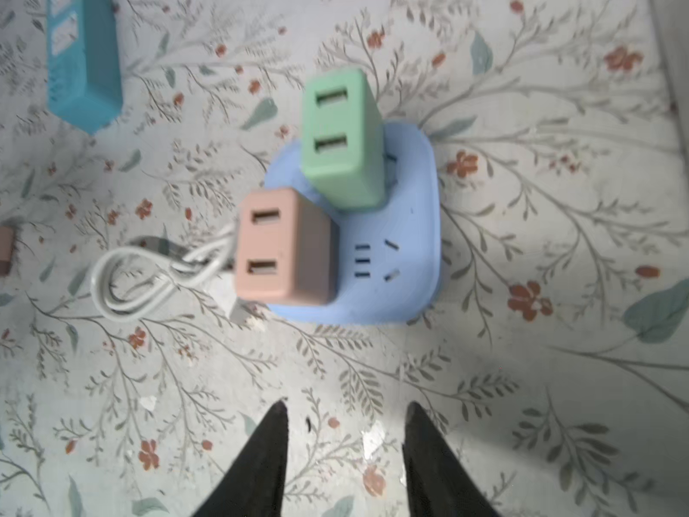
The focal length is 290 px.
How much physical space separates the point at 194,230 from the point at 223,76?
122mm

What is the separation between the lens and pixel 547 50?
0.520 ft

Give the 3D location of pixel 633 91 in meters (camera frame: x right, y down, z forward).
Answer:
(0.144, -0.078, 0.142)

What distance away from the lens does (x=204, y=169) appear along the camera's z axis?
22.5 centimetres

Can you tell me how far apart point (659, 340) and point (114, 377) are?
12.78 inches

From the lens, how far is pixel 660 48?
141 mm

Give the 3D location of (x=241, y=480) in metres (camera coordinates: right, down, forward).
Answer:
(-0.022, 0.045, 0.064)

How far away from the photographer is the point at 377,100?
0.19 metres

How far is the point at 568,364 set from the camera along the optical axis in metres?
0.13

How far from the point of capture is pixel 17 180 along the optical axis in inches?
12.08

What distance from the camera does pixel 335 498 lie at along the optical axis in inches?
6.14

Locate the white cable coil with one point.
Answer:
[148, 277]

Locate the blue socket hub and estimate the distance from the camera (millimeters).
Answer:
(394, 291), 134 millimeters

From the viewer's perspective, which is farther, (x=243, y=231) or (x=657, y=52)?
(x=657, y=52)

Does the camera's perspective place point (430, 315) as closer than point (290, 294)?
No

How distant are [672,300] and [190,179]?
0.29 m

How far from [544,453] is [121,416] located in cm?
26.3

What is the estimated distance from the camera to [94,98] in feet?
0.82

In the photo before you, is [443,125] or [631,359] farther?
[443,125]
